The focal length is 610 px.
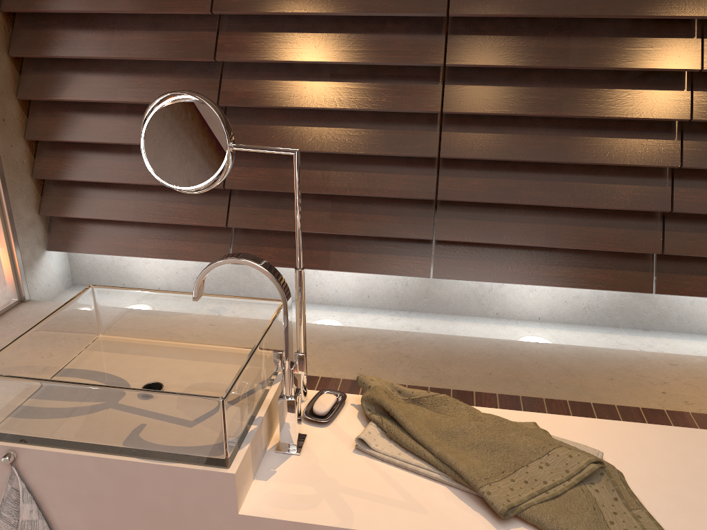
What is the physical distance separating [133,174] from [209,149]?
6.57ft

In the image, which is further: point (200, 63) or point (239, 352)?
point (200, 63)

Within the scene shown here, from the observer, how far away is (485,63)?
2.47m

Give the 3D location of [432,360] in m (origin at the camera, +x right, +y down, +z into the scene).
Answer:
(0.33, 0.40, 2.54)

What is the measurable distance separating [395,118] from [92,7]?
54.8 inches

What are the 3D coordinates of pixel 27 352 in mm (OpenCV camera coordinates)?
(-561, 150, 1053)

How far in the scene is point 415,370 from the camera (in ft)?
8.11

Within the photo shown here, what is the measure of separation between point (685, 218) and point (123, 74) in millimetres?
2578

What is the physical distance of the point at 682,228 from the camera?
2.64 meters

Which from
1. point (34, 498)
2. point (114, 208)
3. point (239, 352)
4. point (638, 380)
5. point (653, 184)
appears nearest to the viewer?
point (34, 498)

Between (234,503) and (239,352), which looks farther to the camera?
(239,352)

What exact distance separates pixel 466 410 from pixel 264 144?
1.90m

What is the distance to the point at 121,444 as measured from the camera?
935 millimetres

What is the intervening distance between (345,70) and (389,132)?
330 millimetres

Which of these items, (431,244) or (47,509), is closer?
(47,509)

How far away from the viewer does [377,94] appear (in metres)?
2.62

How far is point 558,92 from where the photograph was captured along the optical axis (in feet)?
8.24

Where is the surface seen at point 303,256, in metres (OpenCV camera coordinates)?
(-0.24, -0.04, 2.94)

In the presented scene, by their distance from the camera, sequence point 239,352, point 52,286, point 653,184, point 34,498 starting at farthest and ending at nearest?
point 52,286, point 653,184, point 239,352, point 34,498

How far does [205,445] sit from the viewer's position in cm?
91

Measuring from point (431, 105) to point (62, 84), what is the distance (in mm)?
1698

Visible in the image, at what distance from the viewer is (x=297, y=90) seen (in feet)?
8.74

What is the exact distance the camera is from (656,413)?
221cm
